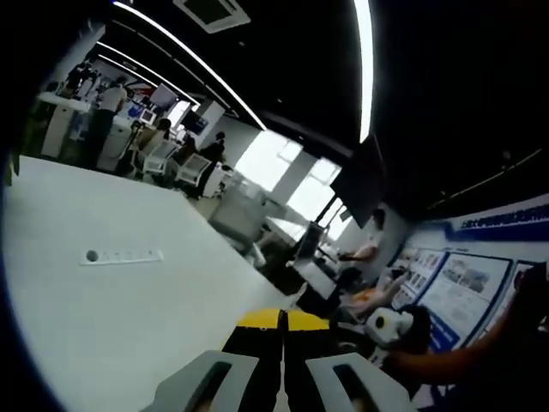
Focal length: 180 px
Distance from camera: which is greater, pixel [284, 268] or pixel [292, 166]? Pixel [292, 166].
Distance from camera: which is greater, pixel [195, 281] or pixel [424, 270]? Pixel [424, 270].
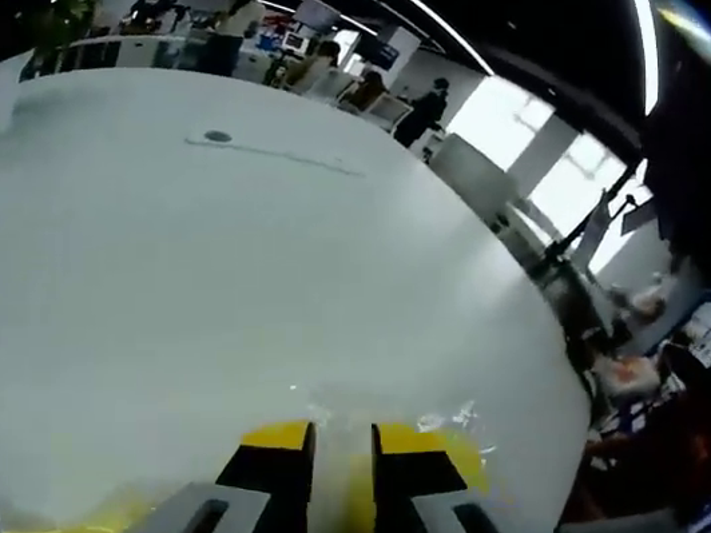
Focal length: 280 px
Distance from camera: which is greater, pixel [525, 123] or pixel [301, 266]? Pixel [525, 123].
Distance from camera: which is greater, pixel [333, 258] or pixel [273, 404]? Pixel [333, 258].
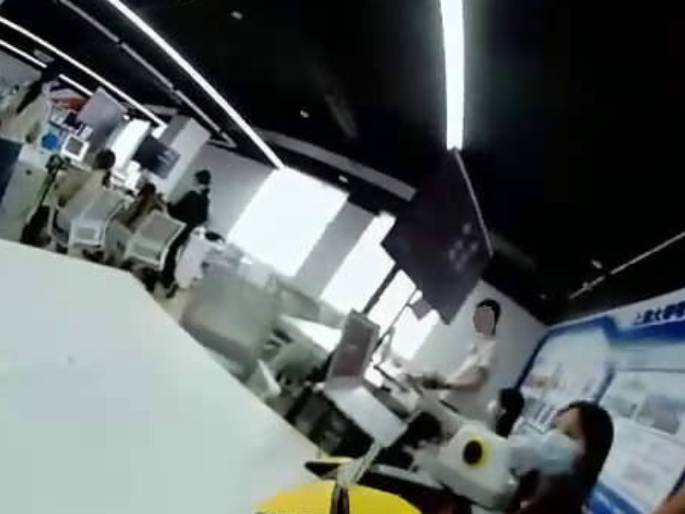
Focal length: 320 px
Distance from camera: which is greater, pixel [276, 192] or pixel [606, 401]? Pixel [276, 192].
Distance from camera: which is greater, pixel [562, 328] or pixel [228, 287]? Pixel [562, 328].
